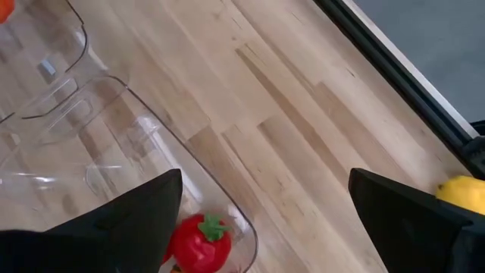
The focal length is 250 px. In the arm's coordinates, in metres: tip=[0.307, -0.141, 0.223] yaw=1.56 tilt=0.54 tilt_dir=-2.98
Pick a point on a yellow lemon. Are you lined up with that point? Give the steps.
Yellow lemon: at (462, 192)
Where the gripper would land: (272, 180)
Offset right in the picture ≈ 0.220 m
Offset up in the picture ≈ -0.014 m
Picture right, in the arm's axes = (cos(yaw), sin(yaw)) = (cos(1.56), sin(1.56)) = (0.011, 1.000)
Picture up, in the arm's axes = (-sin(yaw), cos(yaw)) = (-1.000, 0.011)
Move = offset right · picture right + offset up · picture up = 0.220 · (0.011, 1.000) + (-0.014) · (-1.000, 0.011) = (0.016, 0.220) m
Goal = tip + move = (0.307, -0.141) + (0.016, 0.220) = (0.323, 0.079) m
Distance to move = √(0.016² + 0.220²) = 0.221 m
Lined up (within 0.02 m)? 0.221 ≥ 0.02, so no
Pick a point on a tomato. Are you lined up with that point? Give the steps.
Tomato: at (201, 237)
Where the gripper would land: (272, 180)
Offset right in the picture ≈ -0.079 m
Offset up in the picture ≈ -0.063 m
Picture right, in the arm's axes = (cos(yaw), sin(yaw)) = (cos(1.56), sin(1.56)) = (0.011, 1.000)
Picture up, in the arm's axes = (-sin(yaw), cos(yaw)) = (-1.000, 0.011)
Move = offset right · picture right + offset up · picture up = -0.079 · (0.011, 1.000) + (-0.063) · (-1.000, 0.011) = (0.062, -0.080) m
Goal = tip + move = (0.307, -0.141) + (0.062, -0.080) = (0.369, -0.221) m
Distance to move = √(0.062² + (-0.080)²) = 0.101 m
Lined up (within 0.02 m)? 0.101 ≥ 0.02, so no
